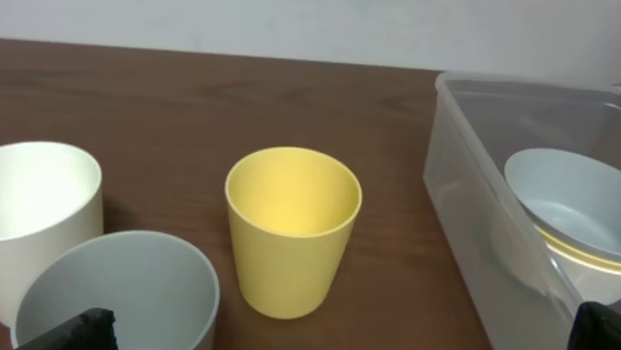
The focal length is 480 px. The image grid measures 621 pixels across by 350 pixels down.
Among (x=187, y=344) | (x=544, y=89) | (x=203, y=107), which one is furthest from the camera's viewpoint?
(x=203, y=107)

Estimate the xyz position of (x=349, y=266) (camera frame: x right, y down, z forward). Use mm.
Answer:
(28, 64, 336)

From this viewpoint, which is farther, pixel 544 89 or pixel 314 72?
pixel 314 72

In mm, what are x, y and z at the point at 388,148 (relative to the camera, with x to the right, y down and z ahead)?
(77, -27, 464)

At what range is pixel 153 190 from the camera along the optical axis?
1.242 ft

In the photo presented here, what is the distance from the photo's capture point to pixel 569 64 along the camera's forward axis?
623 millimetres

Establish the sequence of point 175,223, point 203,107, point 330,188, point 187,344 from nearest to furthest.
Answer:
point 187,344
point 330,188
point 175,223
point 203,107

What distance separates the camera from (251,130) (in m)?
0.46

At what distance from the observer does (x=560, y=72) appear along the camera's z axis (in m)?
0.63

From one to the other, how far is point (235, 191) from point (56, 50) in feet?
1.34

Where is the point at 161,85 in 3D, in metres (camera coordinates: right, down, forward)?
(-0.161, -0.097, 0.516)

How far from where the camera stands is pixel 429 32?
23.17 inches

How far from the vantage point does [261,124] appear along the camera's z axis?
0.47 m

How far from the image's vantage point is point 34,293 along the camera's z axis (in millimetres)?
197

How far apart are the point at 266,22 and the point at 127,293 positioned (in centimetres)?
41.4

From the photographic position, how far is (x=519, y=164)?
0.35 m

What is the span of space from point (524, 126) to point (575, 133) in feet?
0.17

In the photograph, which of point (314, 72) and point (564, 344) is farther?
point (314, 72)

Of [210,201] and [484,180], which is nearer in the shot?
[484,180]

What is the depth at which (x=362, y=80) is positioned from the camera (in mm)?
578

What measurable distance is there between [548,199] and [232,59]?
0.40m

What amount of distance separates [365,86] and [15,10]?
1.353 ft

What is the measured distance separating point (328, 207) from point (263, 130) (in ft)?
0.63
